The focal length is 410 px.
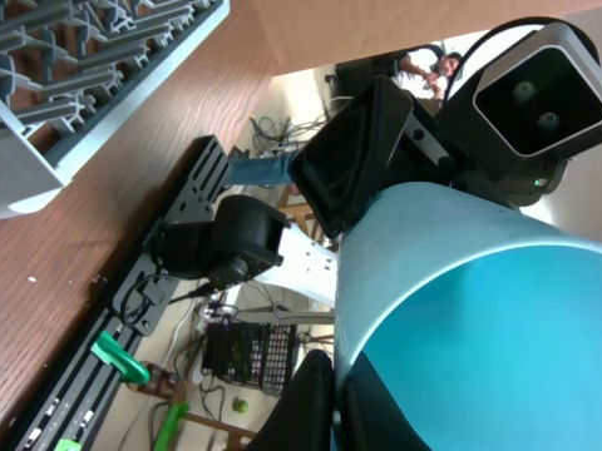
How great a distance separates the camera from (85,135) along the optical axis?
401 mm

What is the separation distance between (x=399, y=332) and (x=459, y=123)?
4.51 inches

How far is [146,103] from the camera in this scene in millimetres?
521

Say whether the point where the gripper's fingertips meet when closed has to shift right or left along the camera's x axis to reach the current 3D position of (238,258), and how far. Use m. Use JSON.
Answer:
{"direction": "left", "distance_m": 0.069}

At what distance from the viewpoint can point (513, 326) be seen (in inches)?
4.85

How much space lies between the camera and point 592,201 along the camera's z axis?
3796 mm

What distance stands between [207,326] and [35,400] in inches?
64.90

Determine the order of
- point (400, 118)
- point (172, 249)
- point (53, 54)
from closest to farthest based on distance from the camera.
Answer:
point (400, 118) → point (53, 54) → point (172, 249)

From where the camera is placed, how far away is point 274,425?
62 millimetres

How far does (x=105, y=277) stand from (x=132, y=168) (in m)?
0.131

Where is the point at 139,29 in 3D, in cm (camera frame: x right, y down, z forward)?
(-16.9, -20.7, 44.1)

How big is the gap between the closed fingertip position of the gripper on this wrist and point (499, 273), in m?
0.072

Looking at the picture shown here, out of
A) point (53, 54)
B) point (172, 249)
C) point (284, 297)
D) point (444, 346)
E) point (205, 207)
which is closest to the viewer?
point (444, 346)

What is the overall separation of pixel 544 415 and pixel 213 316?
196.6 cm

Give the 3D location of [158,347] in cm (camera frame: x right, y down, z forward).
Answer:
(-57.8, 50.0, 170.6)

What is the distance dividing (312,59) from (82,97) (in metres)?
0.560

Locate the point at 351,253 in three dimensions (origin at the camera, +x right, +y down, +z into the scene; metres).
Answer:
(0.015, 0.008, 0.117)

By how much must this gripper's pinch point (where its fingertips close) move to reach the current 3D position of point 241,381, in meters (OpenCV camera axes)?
(-0.293, 0.728, 1.913)

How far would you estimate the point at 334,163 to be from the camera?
18.2 cm

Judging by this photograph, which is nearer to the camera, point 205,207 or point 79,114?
point 79,114

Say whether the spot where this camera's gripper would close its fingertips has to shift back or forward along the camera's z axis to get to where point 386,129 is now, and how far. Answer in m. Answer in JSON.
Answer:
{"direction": "forward", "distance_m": 0.062}

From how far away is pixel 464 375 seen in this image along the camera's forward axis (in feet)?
0.412

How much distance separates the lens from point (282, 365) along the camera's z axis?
2.087 meters

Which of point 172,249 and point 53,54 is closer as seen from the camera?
point 53,54

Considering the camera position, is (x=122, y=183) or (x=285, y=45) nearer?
(x=122, y=183)

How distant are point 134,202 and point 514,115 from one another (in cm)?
43.1

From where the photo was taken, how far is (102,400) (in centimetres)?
40.9
